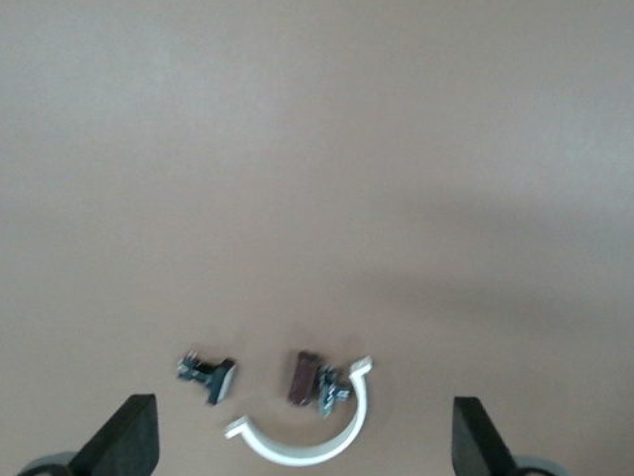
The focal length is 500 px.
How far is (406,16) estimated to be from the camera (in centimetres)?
54.8

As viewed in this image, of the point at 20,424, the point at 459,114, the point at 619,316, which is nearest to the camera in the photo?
the point at 459,114

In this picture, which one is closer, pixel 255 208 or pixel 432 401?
pixel 255 208

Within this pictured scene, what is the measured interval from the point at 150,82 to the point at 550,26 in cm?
45.2

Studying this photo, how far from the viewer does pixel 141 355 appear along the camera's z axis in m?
0.629

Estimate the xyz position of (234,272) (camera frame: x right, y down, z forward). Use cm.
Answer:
(-9.8, 4.1, 60.7)

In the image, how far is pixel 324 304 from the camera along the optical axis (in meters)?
0.612

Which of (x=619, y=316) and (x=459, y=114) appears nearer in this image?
(x=459, y=114)

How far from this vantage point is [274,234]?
1.960 ft

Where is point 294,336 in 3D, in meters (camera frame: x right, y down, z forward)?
(-0.027, 0.122, 0.620)

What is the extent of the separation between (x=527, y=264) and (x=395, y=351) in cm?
19.3

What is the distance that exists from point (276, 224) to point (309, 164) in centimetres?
8.0

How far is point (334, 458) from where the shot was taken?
64.9cm

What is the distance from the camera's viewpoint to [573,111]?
1.846 ft

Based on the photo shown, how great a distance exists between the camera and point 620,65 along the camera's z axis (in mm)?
552

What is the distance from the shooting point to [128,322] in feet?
2.041

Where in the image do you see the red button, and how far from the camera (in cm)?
[303,378], 60.4 cm

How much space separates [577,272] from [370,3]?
15.74 inches
